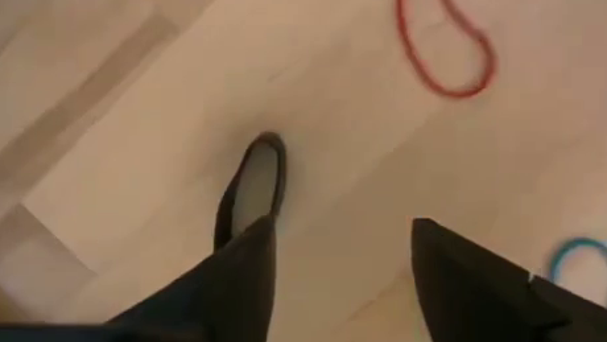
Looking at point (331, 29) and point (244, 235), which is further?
point (331, 29)

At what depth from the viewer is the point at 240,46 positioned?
169mm

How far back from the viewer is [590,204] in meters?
0.18

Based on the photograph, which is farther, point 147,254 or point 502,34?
point 147,254

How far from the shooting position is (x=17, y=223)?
0.18m

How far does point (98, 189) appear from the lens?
18.2cm

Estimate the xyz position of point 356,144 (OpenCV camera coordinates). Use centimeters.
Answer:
(2.2, -1.1, 17.8)

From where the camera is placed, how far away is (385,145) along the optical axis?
7.00 inches

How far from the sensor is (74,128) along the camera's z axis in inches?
6.95

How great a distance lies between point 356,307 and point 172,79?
0.13 m

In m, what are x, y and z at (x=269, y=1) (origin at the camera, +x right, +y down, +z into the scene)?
(-0.013, -0.066, 0.166)

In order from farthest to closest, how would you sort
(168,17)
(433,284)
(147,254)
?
(147,254) > (168,17) > (433,284)

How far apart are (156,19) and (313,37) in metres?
0.06

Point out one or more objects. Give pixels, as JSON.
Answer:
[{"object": "red band", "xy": [441, 17]}]

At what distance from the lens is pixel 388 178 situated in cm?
18.1

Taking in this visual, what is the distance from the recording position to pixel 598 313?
62 millimetres

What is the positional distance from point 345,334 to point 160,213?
9.9 cm

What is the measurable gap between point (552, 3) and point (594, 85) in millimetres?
37
